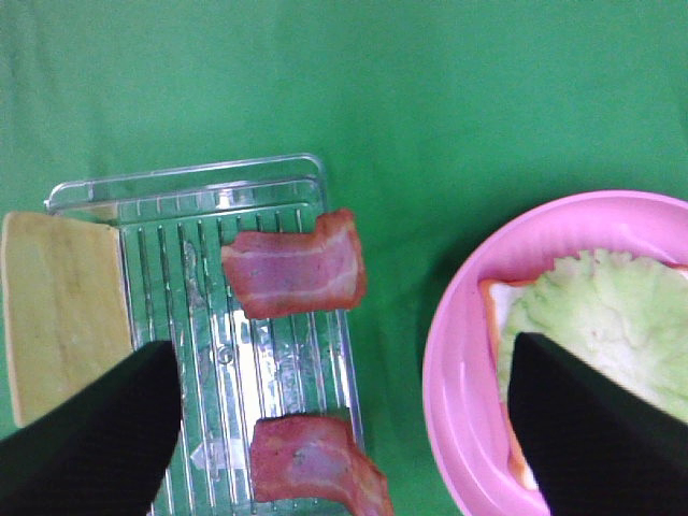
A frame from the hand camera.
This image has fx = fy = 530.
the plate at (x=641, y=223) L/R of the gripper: right
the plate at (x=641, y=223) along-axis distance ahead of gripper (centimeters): 17.3
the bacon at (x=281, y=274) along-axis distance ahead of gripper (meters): 0.166
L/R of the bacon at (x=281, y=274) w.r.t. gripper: left
